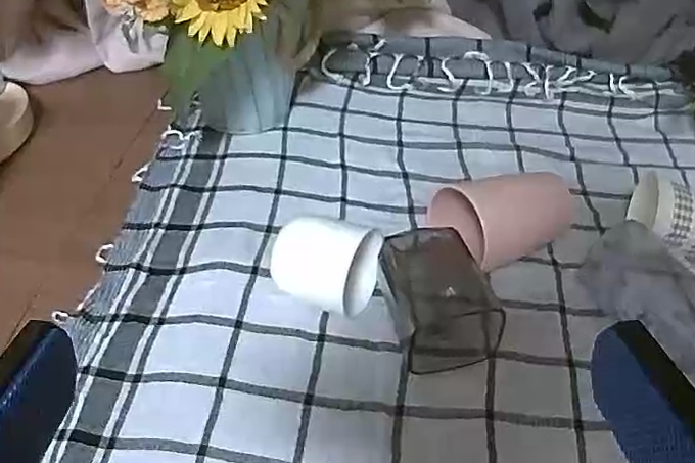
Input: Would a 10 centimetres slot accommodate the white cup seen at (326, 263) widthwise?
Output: Yep.
